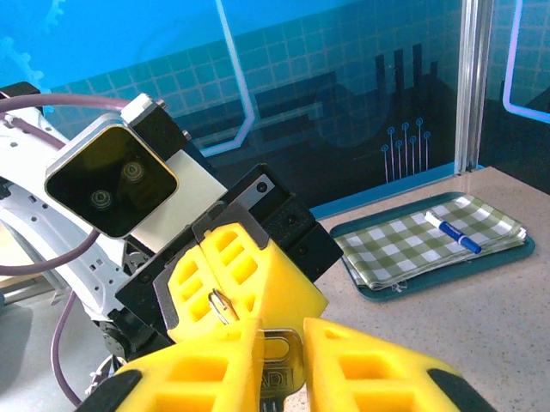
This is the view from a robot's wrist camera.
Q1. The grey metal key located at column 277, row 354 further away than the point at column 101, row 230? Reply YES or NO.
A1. NO

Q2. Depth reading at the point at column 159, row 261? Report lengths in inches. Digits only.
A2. 6.4

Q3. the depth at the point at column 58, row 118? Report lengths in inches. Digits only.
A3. 24.7

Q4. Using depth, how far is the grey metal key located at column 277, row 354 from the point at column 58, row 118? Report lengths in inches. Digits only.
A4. 27.8

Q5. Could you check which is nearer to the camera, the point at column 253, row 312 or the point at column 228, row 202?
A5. point at column 253, row 312

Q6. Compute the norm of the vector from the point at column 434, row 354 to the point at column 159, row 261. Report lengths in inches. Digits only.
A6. 16.8

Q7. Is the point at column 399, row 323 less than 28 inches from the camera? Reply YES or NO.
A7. YES

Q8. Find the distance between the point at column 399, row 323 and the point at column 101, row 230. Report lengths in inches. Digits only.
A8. 18.4

